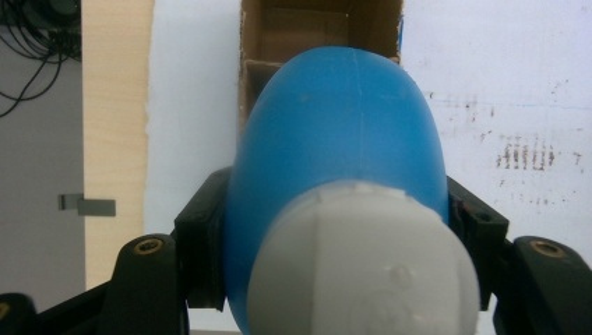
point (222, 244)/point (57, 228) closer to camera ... Point (222, 244).
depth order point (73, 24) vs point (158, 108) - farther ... Point (73, 24).
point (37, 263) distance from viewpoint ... 101cm.
